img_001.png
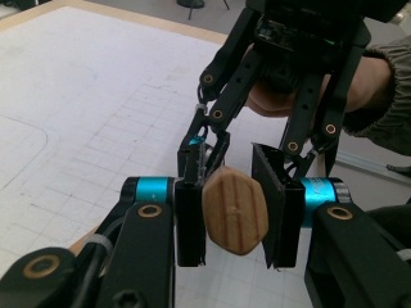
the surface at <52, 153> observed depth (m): 0.272
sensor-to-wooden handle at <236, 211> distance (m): 0.075
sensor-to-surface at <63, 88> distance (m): 0.350
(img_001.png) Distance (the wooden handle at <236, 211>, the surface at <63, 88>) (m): 0.348
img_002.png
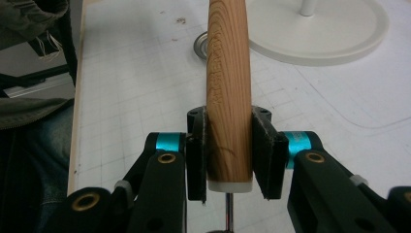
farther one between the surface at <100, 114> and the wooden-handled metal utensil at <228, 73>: surface at <100, 114>
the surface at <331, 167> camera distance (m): 0.063
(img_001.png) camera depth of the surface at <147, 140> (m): 0.304
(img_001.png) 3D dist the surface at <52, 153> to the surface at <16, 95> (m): 0.116
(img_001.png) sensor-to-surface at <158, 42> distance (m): 0.486
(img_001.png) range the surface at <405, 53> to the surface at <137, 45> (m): 0.378
